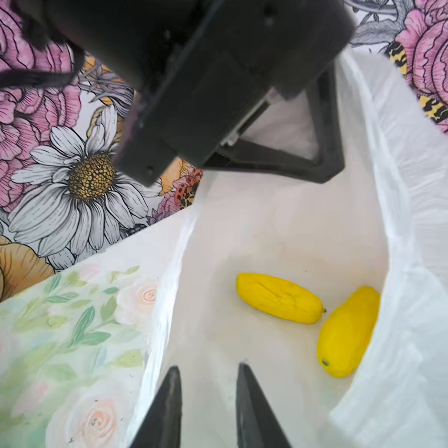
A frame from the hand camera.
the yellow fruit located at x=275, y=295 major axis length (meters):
0.12
